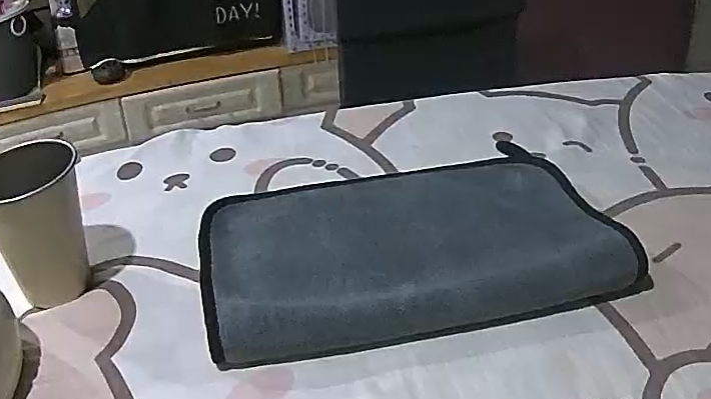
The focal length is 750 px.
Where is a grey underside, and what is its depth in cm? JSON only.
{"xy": [332, 265], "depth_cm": 51.6}
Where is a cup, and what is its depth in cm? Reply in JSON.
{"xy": [21, 225], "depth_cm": 44.4}
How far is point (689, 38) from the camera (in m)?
2.430
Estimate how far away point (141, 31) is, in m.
1.993
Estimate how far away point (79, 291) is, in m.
0.511
